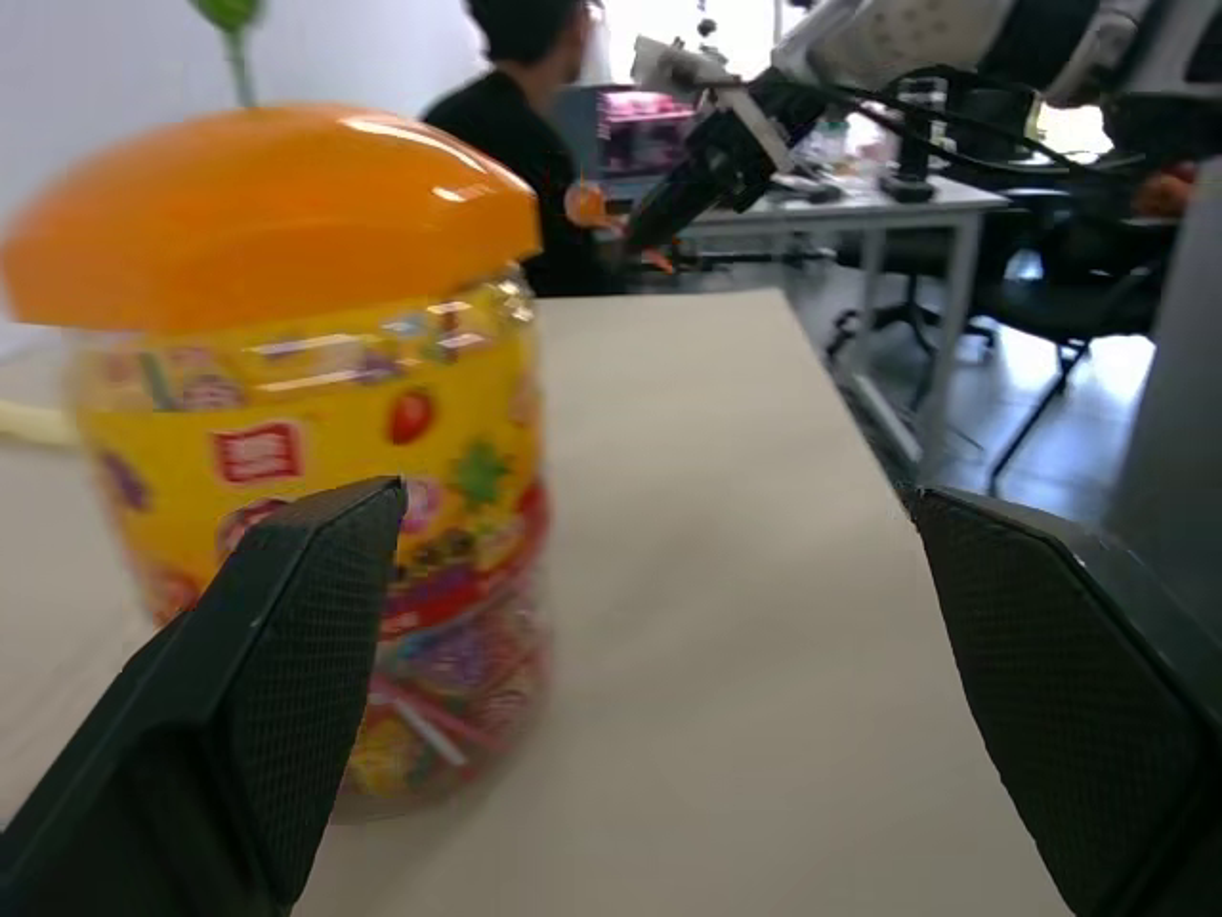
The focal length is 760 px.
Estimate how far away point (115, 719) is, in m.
0.057
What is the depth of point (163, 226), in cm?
13.9
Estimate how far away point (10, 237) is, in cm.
14.9
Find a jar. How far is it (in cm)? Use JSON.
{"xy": [287, 478], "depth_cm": 15.8}
